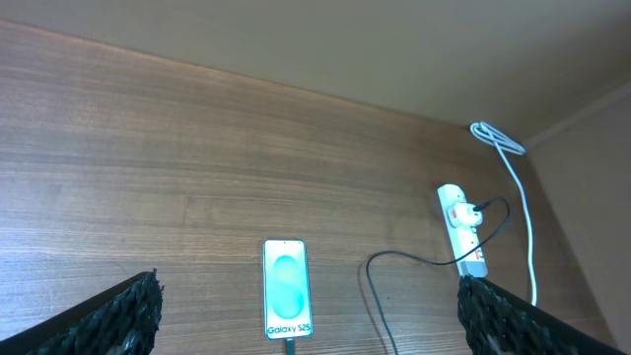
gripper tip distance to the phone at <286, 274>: 16.6 inches
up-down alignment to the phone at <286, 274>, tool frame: down: 11.1 inches
